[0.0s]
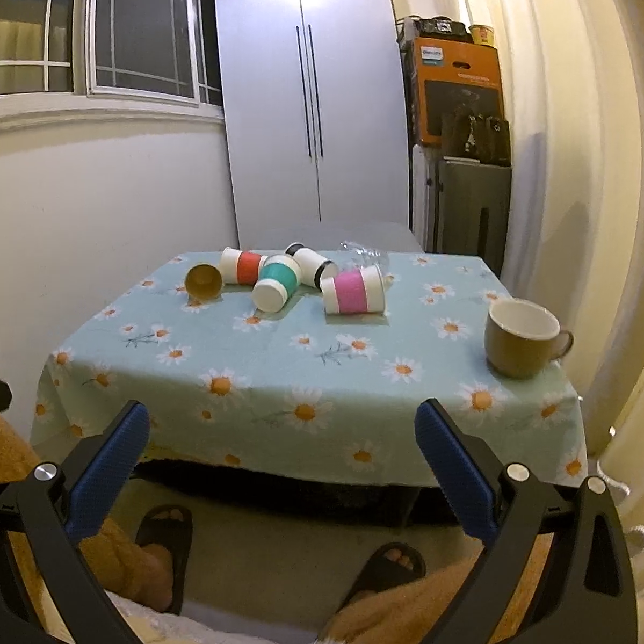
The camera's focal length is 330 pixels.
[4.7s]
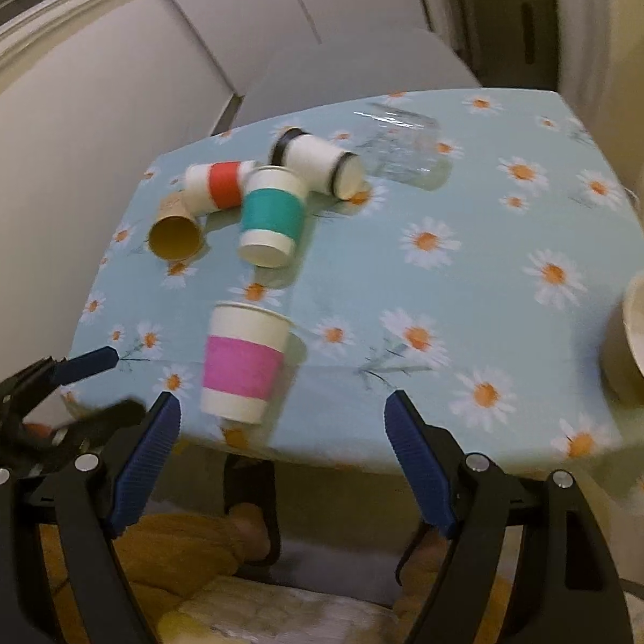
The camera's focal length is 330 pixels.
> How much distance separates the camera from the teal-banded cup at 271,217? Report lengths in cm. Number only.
31.3
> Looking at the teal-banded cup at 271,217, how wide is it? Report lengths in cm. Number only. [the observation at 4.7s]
6.6
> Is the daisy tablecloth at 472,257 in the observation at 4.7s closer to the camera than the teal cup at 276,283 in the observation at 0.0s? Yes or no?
Yes
